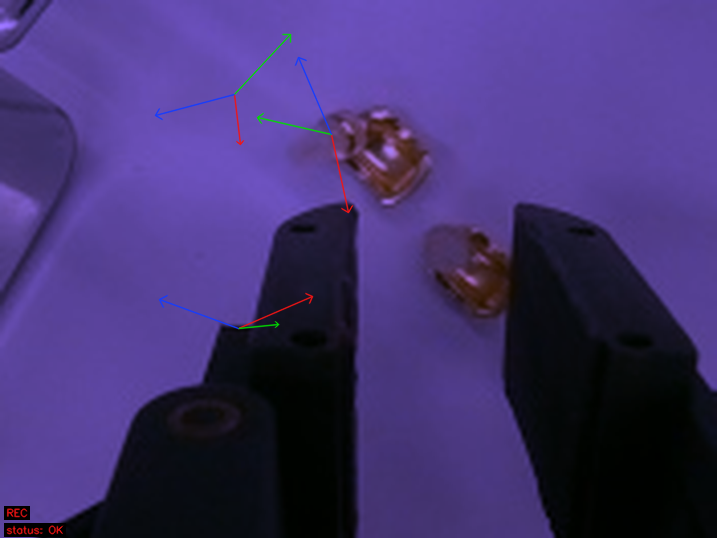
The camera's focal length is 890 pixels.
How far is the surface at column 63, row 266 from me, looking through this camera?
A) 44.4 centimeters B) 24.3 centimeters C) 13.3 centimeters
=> C) 13.3 centimeters
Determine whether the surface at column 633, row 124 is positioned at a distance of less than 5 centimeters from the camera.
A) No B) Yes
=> A) No
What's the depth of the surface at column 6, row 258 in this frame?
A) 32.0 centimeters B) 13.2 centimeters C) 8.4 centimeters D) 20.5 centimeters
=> B) 13.2 centimeters
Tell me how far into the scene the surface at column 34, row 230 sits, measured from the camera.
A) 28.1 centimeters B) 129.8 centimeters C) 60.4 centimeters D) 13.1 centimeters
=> D) 13.1 centimeters
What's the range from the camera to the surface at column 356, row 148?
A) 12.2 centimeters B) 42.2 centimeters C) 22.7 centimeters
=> A) 12.2 centimeters
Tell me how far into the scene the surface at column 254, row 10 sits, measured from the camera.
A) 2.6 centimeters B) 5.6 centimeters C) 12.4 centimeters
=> C) 12.4 centimeters
